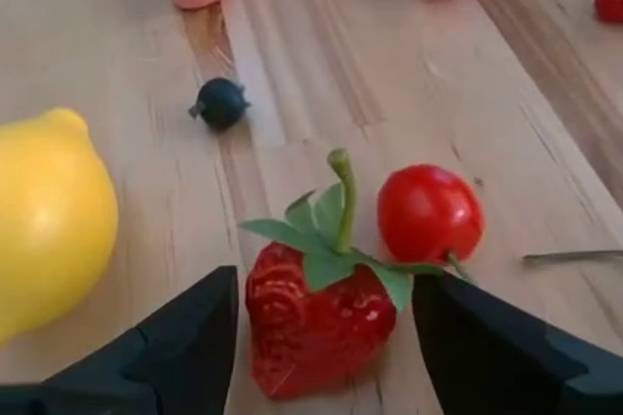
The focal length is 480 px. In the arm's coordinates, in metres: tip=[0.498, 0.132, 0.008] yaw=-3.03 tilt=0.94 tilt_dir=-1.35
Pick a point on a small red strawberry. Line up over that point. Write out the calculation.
Small red strawberry: pixel (315, 323)
Where the gripper would land: (334, 285)
Offset right in the picture ~ -0.004 m
Offset up in the picture ~ -0.011 m
Picture right, in the arm's axes = (cos(yaw), sin(yaw)) = (cos(-3.03), sin(-3.03)) = (-0.994, -0.111)
Picture up, in the arm's axes = (-sin(yaw), cos(yaw)) = (0.111, -0.994)
Move = offset right * picture right + offset up * picture up = -0.004 * (-0.994, -0.111) + (-0.011) * (0.111, -0.994) = (0.003, 0.011) m
New position = tip + move = (0.498, 0.132) + (0.003, 0.011) = (0.501, 0.143) m
Distance to move = sqrt(0.003**2 + 0.011**2) = 0.011 m
Lined up before the move (within 0.02 m)? 0.011 < 0.02, so yes
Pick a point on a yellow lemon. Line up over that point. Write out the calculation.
Yellow lemon: pixel (8, 226)
Where the gripper would land: (334, 285)
Offset right in the picture ~ -0.066 m
Offset up in the picture ~ 0.006 m
Picture right, in the arm's axes = (cos(yaw), sin(yaw)) = (cos(-3.03), sin(-3.03)) = (-0.994, -0.111)
Picture up, in the arm's axes = (-sin(yaw), cos(yaw)) = (0.111, -0.994)
Move = offset right * picture right + offset up * picture up = -0.066 * (-0.994, -0.111) + 0.006 * (0.111, -0.994) = (0.066, 0.001) m
New position = tip + move = (0.498, 0.132) + (0.066, 0.001) = (0.564, 0.133) m
Distance to move = sqrt(0.066**2 + 0.001**2) = 0.066 m
Lined up before the move (within 0.02 m)? 0.066 >= 0.02, so no
